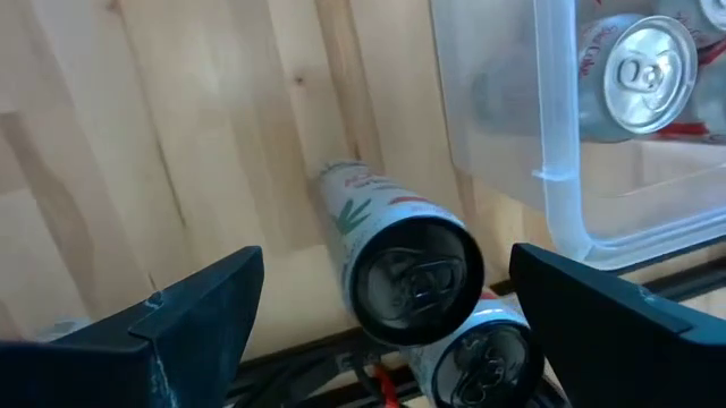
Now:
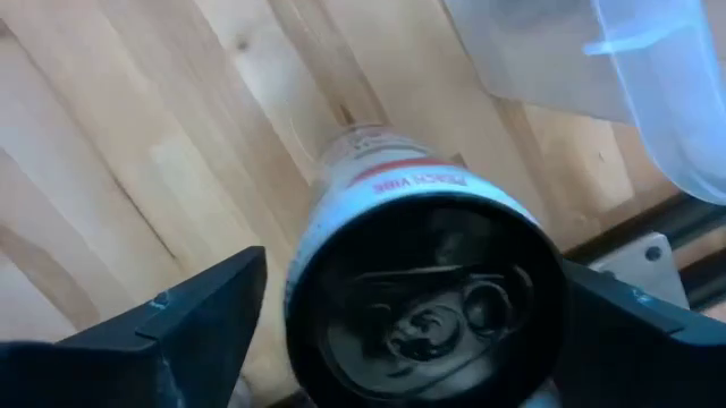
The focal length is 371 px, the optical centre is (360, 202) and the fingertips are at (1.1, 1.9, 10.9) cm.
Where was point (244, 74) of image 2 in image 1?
[293, 101]
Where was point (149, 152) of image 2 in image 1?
[196, 136]
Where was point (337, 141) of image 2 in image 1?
[347, 168]
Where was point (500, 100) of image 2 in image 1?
[459, 171]
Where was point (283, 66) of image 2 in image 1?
[323, 104]
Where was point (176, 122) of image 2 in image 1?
[228, 121]
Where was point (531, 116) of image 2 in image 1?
[476, 188]
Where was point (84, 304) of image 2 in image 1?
[84, 245]
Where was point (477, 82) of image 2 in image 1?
[448, 152]
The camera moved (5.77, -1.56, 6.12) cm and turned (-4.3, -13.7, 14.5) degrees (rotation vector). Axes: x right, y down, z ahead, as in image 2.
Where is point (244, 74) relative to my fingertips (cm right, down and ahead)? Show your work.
Match in image 1: (293, 101)
Lens distortion: small
Without the rotation = (293, 101) rotated by (4.3, 13.7, -14.5) degrees = (354, 82)
Parallax in x = 354 - 244 = 110 px
Pixels from centre = 354 - 360 = -6 px
Depth = (focal length × move right - pixels from centre × move ahead) / parallax = (371 × 5.77 - (-6) × 6.12) / 110 = (2140.67 - (-36.72)) / 110 = 2177.39 / 110 = 19.8 cm
Right of the camera = (x - centre x) × depth / focal length = (244 - 360) × 19.8 / 371 = -6.2 cm
Down from the camera = (y - centre y) × depth / focal length = (74 - 202) × 19.8 / 371 = -6.8 cm
Offset = (right, down, depth) - fingertips = (-6.2, -6.8, 19.8) - (1.1, 1.9, 10.9) = (-7.3, -8.7, 8.9) cm
Between the fingers? no
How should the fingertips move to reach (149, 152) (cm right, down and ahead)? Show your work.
Match in image 1: (196, 136)
Lens distortion: small
Without the rotation = (196, 136) rotated by (4.3, 13.7, -14.5) degrees = (278, 143)
Parallax in x = 278 - 149 = 129 px
Pixels from centre = 278 - 360 = -82 px
Depth = (focal length × move right - pixels from centre × move ahead) / parallax = (371 × 5.77 - (-82) × 6.12) / 129 = (2140.67 - (-501.84)) / 129 = 2642.51 / 129 = 20.5 cm
Right of the camera = (x - centre x) × depth / focal length = (149 - 360) × 20.5 / 371 = -11.7 cm
Down from the camera = (y - centre y) × depth / focal length = (152 - 202) × 20.5 / 371 = -2.8 cm
Offset = (right, down, depth) - fingertips = (-11.7, -2.8, 20.5) - (1.1, 1.9, 10.9) = (-12.8, -4.7, 9.6) cm
Between the fingers? no
